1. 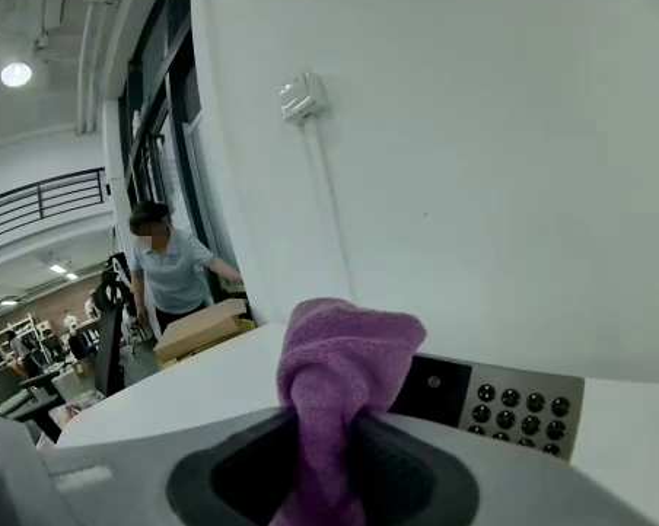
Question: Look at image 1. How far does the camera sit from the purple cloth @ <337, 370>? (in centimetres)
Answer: About 8.9 centimetres.

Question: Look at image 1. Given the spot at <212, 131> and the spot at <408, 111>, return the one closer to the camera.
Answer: The spot at <408, 111>.

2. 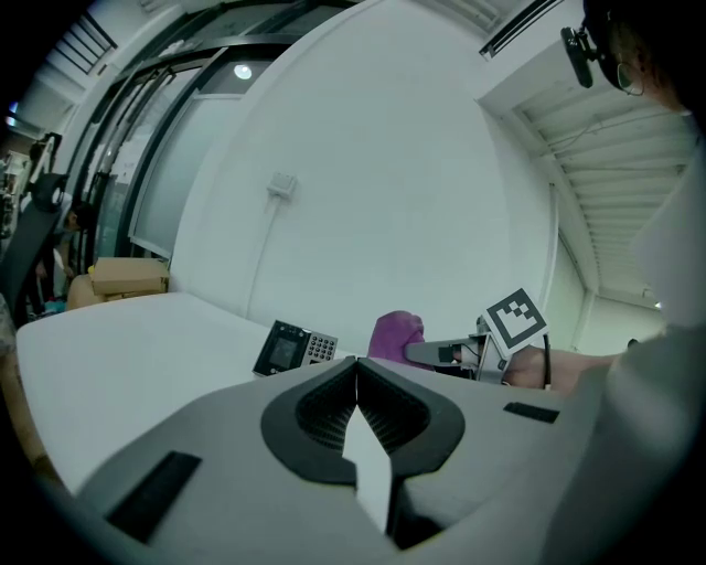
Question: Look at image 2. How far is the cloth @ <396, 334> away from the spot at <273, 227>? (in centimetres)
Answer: About 54.3 centimetres.

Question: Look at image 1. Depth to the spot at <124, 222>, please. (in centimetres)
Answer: About 277.4 centimetres.

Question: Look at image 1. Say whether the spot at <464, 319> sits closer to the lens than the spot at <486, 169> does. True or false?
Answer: False.

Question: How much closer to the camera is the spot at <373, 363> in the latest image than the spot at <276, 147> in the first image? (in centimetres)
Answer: 39.4 centimetres.

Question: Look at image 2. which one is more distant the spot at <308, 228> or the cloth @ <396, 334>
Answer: The spot at <308, 228>.

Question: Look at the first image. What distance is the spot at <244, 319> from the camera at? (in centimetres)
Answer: About 62.7 centimetres.

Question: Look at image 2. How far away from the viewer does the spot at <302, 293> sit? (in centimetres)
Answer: About 59.3 centimetres.

